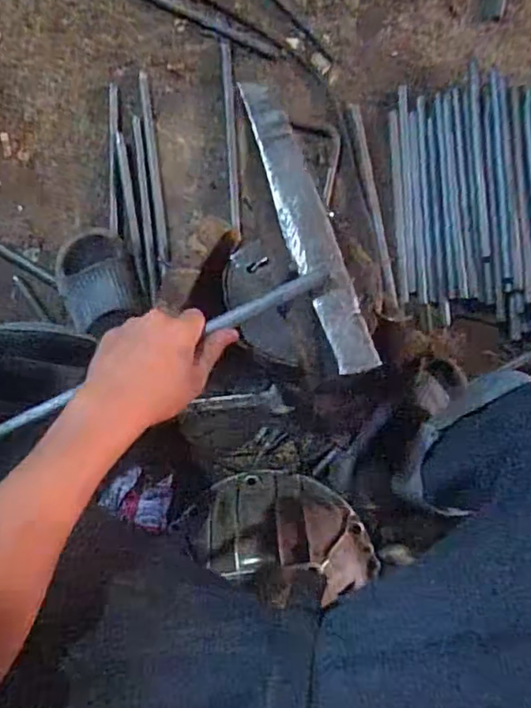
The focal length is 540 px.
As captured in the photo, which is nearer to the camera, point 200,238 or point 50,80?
point 200,238

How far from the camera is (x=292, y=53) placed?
88.8 centimetres

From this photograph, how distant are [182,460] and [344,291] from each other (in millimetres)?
451

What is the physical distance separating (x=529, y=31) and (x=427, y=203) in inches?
13.52

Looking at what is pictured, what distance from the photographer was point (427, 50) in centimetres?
89.5

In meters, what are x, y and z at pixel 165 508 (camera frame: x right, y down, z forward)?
(-0.152, 0.235, 0.825)

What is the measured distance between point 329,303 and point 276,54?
1.951ft

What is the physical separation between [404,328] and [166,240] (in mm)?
390

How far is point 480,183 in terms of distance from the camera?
0.854 metres

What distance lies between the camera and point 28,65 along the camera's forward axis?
0.863 metres

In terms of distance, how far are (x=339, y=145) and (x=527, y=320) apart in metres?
0.402

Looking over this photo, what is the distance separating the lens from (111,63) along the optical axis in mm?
871

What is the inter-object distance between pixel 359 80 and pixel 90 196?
46.9cm

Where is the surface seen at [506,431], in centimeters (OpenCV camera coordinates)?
(24.8, 7.9, 55.9)

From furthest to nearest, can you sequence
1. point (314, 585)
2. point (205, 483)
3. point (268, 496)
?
point (205, 483) → point (268, 496) → point (314, 585)

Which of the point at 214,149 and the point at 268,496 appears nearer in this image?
the point at 268,496

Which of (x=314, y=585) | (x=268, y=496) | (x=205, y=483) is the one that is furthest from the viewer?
(x=205, y=483)

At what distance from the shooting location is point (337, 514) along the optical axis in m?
0.779

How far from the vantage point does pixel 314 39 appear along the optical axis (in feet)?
2.923

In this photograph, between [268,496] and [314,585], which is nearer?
[314,585]

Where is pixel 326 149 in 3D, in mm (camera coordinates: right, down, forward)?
(98, -325, 866)

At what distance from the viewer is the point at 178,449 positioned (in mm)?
839

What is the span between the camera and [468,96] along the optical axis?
88.3cm
